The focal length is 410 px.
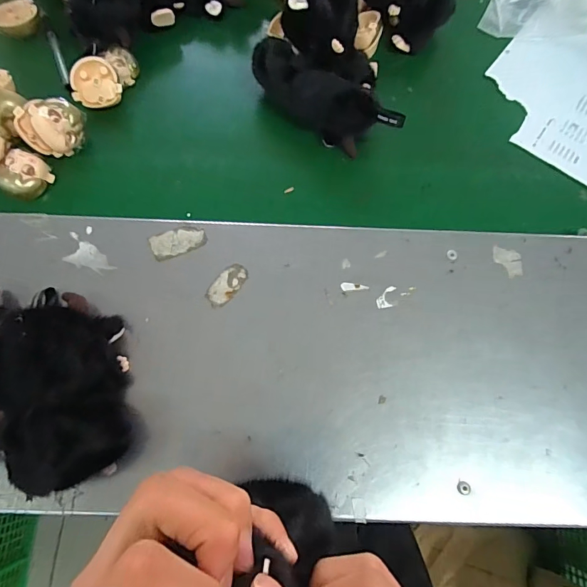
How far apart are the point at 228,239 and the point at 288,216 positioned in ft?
0.244

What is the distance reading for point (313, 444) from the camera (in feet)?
1.026

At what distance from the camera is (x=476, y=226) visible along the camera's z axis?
410 mm

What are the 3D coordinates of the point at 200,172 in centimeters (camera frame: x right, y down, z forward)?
(-9.5, -12.4, 41.9)

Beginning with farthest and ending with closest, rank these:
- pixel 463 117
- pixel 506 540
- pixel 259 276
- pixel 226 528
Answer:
pixel 506 540 > pixel 463 117 > pixel 259 276 > pixel 226 528

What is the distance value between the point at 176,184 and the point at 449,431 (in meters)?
0.338

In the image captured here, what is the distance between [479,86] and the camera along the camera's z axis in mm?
464

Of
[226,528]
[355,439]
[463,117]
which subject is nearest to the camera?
[226,528]

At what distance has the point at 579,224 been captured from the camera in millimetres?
411

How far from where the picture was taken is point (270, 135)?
1.438ft

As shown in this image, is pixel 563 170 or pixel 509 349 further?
pixel 563 170

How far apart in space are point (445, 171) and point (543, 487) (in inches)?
11.76

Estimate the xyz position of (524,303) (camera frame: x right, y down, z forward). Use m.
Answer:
(0.201, 0.009, 0.356)

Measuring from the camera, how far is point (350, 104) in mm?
385

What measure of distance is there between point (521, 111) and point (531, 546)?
813mm

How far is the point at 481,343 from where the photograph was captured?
34.4 cm

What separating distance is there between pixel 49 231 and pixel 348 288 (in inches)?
10.57

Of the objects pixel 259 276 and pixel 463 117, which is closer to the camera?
pixel 259 276

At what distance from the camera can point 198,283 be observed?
13.87 inches

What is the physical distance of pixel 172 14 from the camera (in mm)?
463

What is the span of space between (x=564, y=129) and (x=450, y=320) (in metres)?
0.284

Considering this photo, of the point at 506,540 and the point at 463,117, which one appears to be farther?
the point at 506,540

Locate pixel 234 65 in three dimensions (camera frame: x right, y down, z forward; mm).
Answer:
(-70, -268, 480)
